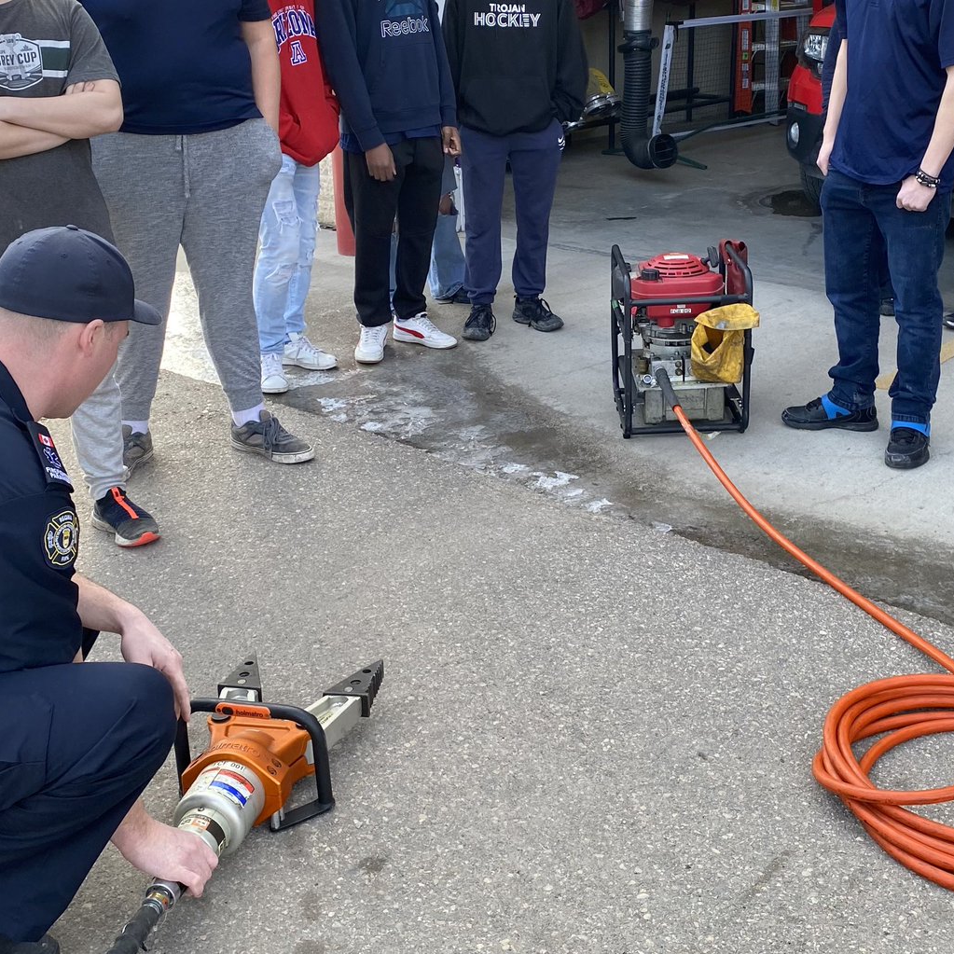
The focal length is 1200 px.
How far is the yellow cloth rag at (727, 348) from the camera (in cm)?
411.7
